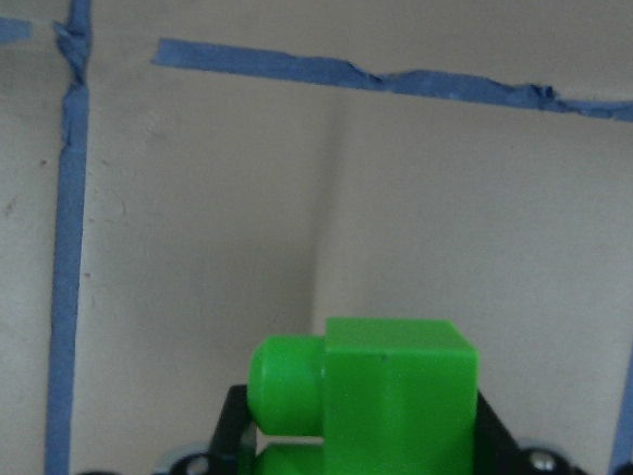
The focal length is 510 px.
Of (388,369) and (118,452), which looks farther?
(118,452)

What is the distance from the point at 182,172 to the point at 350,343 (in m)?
0.10

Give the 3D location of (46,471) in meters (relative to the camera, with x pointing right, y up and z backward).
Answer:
(-0.113, -0.098, -0.212)

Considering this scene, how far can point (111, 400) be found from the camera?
210 mm

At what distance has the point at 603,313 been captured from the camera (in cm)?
21.5

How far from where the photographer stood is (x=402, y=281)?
208 millimetres

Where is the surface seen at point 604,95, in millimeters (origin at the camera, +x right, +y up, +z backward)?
(115, 57, -202)

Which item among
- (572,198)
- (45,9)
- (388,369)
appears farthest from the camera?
(572,198)

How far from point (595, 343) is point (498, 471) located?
127 millimetres

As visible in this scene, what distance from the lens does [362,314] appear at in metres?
0.21

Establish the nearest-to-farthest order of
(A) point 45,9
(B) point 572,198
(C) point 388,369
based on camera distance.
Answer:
(C) point 388,369 < (A) point 45,9 < (B) point 572,198

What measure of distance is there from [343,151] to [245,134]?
0.04m

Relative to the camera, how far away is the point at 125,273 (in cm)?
20.2

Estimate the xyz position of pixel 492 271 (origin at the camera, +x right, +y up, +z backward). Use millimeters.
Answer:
(73, -14, -210)

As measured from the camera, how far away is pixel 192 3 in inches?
7.44

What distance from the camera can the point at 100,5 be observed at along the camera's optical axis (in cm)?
18.7

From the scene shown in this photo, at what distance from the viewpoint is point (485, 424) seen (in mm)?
129

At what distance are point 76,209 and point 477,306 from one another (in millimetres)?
166

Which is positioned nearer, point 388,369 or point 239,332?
point 388,369

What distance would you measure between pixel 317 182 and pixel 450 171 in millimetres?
53

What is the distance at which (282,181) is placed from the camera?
0.656 ft

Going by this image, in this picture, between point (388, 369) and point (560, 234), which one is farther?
point (560, 234)

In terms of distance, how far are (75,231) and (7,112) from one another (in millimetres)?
51
